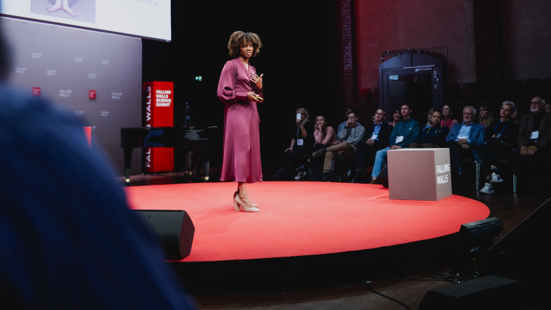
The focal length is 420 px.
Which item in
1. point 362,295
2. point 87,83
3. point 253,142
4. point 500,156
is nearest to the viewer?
point 362,295

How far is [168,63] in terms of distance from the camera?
28.5 feet

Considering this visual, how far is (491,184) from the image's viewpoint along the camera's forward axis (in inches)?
215

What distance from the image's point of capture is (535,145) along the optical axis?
5164 mm

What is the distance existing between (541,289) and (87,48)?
294 inches

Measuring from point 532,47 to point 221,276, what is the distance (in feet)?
26.5

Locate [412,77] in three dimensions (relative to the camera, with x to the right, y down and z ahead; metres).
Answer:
(2.86, -1.63, 8.73)

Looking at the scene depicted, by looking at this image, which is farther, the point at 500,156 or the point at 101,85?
the point at 101,85

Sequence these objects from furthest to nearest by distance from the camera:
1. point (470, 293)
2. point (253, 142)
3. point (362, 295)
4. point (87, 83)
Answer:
point (87, 83), point (253, 142), point (362, 295), point (470, 293)

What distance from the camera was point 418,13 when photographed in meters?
8.78

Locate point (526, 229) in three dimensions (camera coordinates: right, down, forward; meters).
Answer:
(1.00, 0.30, 1.66)

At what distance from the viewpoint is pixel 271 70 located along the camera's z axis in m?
9.94

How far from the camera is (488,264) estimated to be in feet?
5.96

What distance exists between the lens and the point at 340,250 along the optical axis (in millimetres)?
2119

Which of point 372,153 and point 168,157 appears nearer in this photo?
point 372,153

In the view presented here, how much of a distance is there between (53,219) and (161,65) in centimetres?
878

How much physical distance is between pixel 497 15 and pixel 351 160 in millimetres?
4114

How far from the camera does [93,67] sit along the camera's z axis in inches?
289

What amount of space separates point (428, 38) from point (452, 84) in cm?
113

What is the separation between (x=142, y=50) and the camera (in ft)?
26.5

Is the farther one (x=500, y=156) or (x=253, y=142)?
(x=500, y=156)

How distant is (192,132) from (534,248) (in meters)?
5.23

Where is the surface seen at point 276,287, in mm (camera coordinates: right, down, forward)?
(3, 634, 2004)
